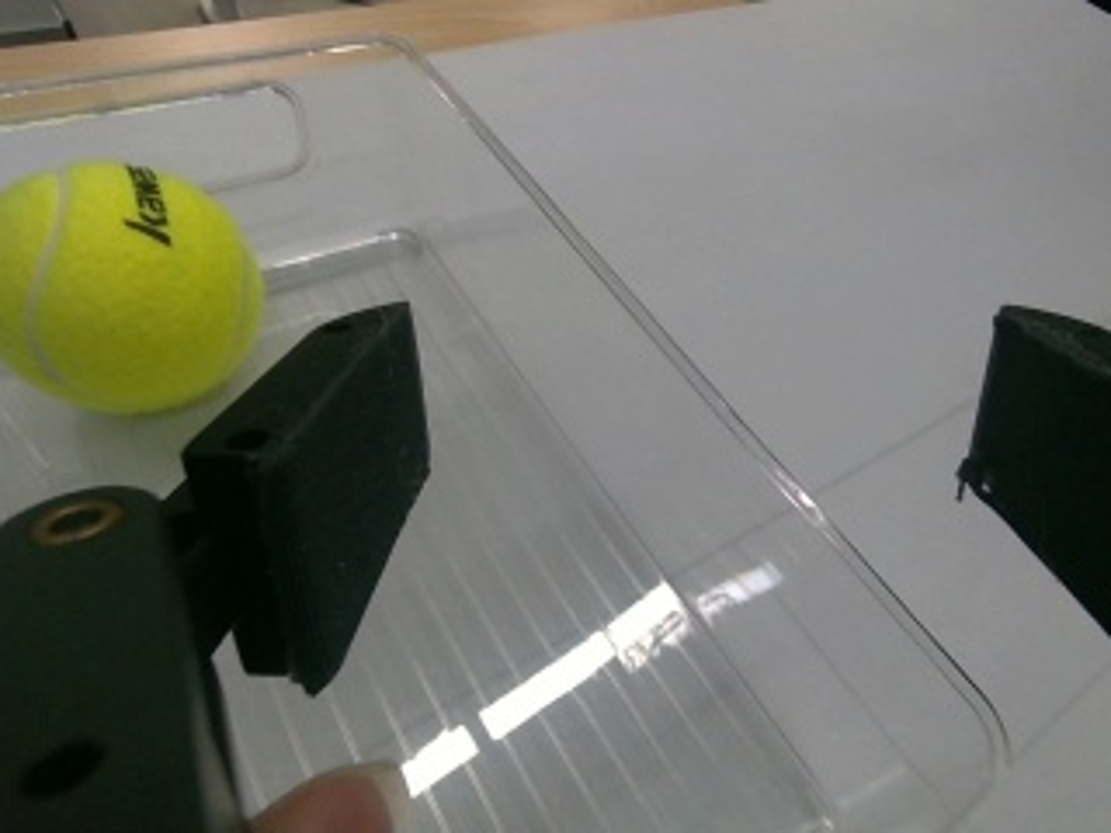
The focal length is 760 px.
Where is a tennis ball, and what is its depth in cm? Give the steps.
Position in the image: (112, 286)
Edges: (112, 164), (112, 411)
Size in pixels = 411 - 164 = 247 px
True size ≈ 6.2 cm
Depth = focal length * true size / size in pixels = 760 * 6.2 / 247 = 19.1 cm
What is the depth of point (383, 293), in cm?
27.0
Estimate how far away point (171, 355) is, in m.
0.19
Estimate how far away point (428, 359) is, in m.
0.25
